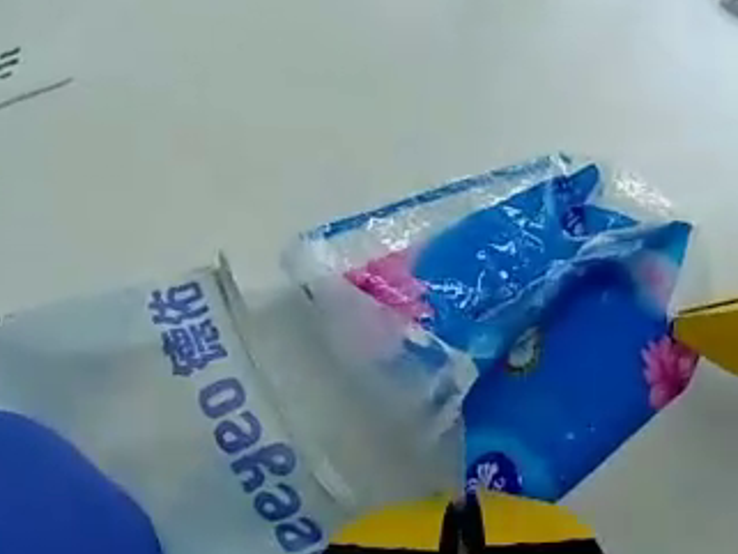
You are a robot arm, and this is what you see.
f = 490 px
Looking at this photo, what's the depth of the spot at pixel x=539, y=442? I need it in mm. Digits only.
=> 128
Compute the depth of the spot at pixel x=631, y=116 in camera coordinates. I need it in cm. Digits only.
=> 26.6
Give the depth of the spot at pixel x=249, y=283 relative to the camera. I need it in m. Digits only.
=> 0.158
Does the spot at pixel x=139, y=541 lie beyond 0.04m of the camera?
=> Yes
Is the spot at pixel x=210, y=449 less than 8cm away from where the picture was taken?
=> No
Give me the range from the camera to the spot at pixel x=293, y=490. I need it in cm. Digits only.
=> 10.8
